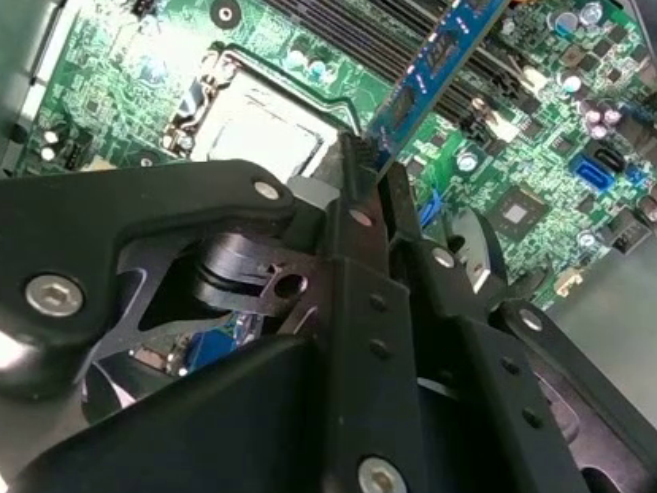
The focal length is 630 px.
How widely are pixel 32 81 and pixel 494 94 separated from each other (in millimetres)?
193

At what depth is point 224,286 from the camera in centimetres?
11.4

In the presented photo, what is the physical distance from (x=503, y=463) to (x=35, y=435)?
55 mm

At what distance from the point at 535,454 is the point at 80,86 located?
23.6cm

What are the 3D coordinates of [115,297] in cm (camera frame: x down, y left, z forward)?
(0.6, 2.7, 7.8)

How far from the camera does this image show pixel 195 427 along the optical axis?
7.0cm

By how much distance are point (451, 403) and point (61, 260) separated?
0.194ft

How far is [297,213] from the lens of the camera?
12.7 cm

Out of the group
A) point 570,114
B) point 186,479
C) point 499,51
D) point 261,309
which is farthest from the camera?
point 570,114

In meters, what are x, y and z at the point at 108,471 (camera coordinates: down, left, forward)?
(0.022, 0.021, 0.061)

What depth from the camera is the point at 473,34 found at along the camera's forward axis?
0.148 m

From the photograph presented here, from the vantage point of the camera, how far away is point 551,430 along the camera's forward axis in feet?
0.290

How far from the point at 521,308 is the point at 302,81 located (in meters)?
0.151

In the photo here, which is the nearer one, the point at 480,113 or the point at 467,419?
the point at 467,419

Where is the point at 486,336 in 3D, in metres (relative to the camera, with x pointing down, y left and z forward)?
(0.015, -0.026, 0.103)

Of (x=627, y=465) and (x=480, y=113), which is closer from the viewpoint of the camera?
(x=627, y=465)

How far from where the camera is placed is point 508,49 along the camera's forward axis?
9.12 inches

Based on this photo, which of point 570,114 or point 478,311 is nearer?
point 478,311

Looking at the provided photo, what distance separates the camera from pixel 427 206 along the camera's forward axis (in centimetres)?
26.5

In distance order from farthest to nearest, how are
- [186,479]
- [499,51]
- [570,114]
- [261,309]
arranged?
[570,114], [499,51], [261,309], [186,479]

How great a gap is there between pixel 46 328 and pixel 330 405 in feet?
0.107

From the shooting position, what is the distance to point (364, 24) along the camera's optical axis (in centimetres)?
23.1

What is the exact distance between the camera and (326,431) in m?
0.070
